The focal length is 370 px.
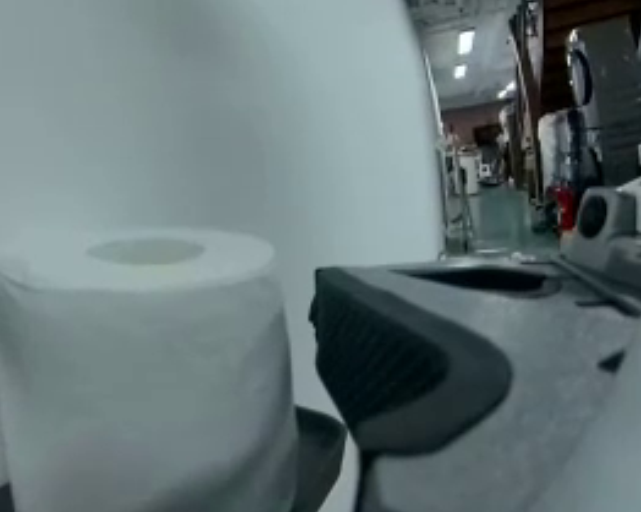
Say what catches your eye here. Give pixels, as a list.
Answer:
- roll (148, 412)

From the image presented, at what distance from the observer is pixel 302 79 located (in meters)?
0.38

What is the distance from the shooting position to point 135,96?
0.16 metres

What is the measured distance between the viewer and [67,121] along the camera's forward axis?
0.12 meters

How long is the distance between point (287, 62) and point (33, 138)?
294 mm

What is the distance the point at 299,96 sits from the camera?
374 mm

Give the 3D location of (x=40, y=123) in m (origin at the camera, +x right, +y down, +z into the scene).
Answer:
(-0.106, -0.045, 0.108)

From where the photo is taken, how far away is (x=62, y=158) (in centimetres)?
12.2

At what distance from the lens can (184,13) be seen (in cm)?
18.9

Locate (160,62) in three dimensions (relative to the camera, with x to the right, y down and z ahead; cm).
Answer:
(-8.3, -10.4, 17.2)

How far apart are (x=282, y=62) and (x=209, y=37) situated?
130mm

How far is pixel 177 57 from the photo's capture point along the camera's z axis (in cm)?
18.5

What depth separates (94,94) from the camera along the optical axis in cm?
13.1
